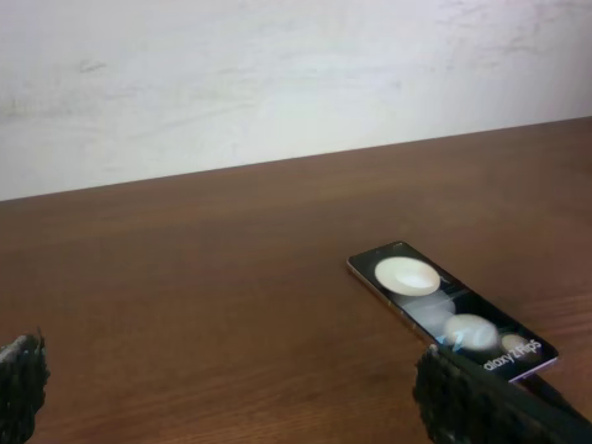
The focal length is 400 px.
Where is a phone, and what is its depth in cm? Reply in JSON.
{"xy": [444, 308], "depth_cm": 32.9}
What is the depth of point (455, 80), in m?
0.634
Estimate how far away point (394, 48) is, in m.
0.591
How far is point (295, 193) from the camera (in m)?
0.543
